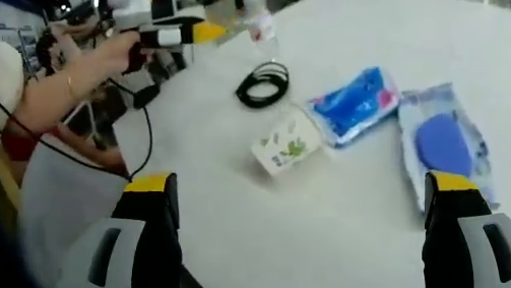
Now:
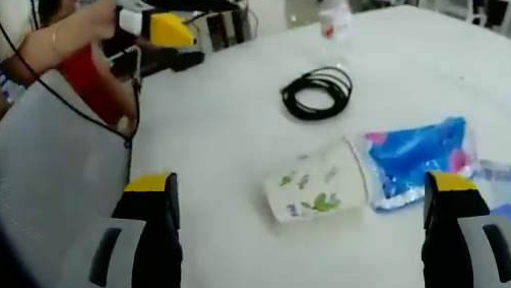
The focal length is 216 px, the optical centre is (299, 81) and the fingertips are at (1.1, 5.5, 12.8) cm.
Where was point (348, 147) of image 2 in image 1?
[299, 109]
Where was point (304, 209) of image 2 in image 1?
[284, 157]
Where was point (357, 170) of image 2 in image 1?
[310, 123]
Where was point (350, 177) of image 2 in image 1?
[307, 128]
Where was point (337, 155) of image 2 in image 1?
[293, 115]
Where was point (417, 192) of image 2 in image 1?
[360, 127]
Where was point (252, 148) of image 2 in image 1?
[228, 139]
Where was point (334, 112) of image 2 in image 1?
[280, 94]
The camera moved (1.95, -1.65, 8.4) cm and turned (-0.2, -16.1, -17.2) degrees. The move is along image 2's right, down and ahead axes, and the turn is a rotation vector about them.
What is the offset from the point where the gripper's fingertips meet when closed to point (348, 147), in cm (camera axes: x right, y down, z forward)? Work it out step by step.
Match in image 1: (299, 109)
Lens distortion: too large to triangulate
Estimated depth: about 17.2 cm
Right of the camera: about 4.2 cm
Down from the camera: about 5.5 cm
Offset = (right, down, depth) - fingertips = (4.2, 5.5, 17.2) - (1.1, 5.5, 12.8) = (3.1, 0.0, 4.4) cm
Would closing now pinch that exact spot? no
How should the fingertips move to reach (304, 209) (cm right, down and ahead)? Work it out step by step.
Match in image 1: (284, 157)
Lens distortion: too large to triangulate
Estimated depth: about 15.2 cm
Right of the camera: about 0.4 cm
Down from the camera: about 10.3 cm
Offset = (right, down, depth) - fingertips = (0.4, 10.3, 15.2) - (1.1, 5.5, 12.8) = (-0.7, 4.8, 2.4) cm
Would closing now pinch that exact spot? no
